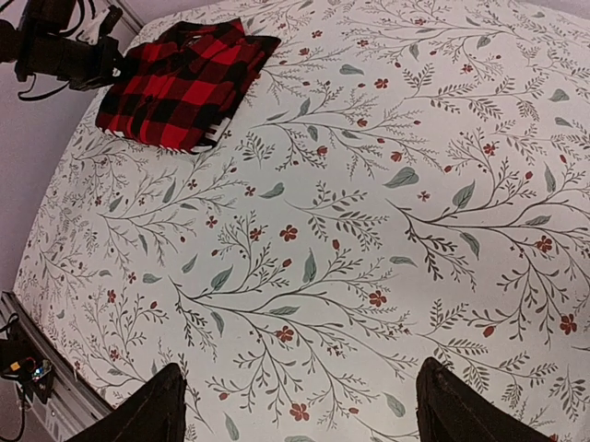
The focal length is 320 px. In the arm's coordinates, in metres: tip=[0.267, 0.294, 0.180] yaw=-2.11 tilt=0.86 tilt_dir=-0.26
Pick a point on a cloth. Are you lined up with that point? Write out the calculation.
Cloth: pixel (187, 80)
Going straight down, the gripper lands at: (364, 352)
Offset right in the picture ≈ -0.196 m
Offset up in the picture ≈ 0.342 m
Picture right, in the arm's axes = (cos(yaw), sin(yaw)) = (cos(-2.11), sin(-2.11)) = (-0.513, -0.858)
Picture up, in the arm's axes = (-sin(yaw), cos(yaw)) = (0.858, -0.513)
Move = offset right × picture right + offset up × picture up = -0.196 × (-0.513, -0.858) + 0.342 × (0.858, -0.513) = (0.394, -0.007) m
New position = tip + move = (0.267, 0.294) + (0.394, -0.007) = (0.661, 0.287) m
Distance to move = √(0.394² + (-0.007)²) = 0.394 m
Lined up (within 0.02 m)? 0.394 ≥ 0.02, so no
